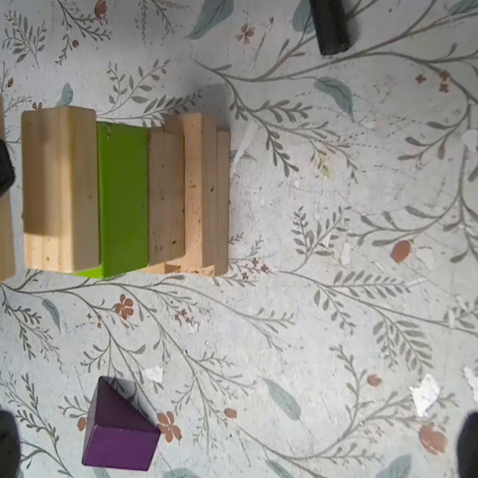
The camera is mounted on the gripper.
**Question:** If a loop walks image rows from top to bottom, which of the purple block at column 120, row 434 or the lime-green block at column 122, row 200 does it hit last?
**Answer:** the purple block

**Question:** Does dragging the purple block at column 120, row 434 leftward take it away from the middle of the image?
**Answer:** yes

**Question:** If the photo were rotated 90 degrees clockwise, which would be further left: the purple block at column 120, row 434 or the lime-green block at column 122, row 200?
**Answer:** the purple block

